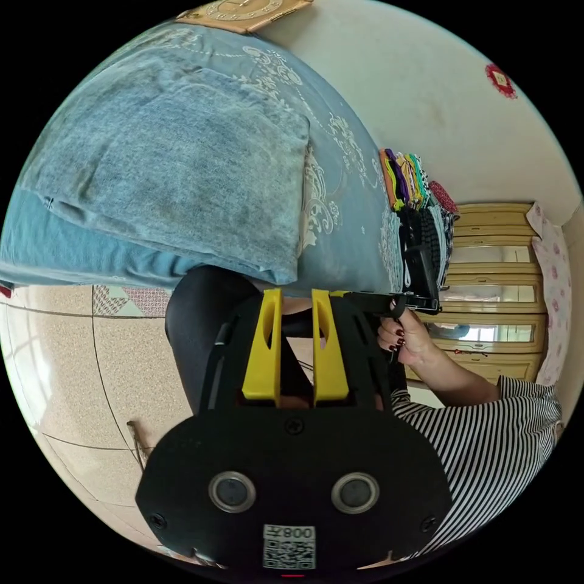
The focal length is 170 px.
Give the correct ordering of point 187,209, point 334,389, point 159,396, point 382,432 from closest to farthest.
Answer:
point 382,432
point 334,389
point 187,209
point 159,396

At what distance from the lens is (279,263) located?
0.21m

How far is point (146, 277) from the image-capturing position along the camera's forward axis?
6.47 inches

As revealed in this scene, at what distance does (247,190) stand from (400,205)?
971mm

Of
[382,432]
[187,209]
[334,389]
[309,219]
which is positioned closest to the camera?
[382,432]

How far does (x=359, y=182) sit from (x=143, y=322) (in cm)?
101.9

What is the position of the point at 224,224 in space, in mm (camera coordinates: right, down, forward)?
(-72, -74, 156)

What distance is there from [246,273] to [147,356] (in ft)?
2.40

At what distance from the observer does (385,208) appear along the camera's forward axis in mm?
737

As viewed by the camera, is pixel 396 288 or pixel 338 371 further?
pixel 396 288

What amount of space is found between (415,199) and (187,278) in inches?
43.28

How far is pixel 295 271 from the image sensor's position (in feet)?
0.78

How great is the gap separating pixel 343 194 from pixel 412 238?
0.54m

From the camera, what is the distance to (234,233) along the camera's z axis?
0.547ft

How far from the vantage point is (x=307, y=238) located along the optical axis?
31.3 centimetres

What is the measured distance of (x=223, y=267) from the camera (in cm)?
19.2

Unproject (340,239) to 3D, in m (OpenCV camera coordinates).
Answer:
(0.109, -0.140, 0.400)

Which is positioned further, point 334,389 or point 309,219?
point 309,219

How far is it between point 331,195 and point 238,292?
34.1cm

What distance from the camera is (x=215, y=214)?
0.15m

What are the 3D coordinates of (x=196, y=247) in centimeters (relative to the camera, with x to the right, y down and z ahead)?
(-9.5, -4.7, 14.3)

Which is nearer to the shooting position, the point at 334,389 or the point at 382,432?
the point at 382,432

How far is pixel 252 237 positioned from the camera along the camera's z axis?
184 mm
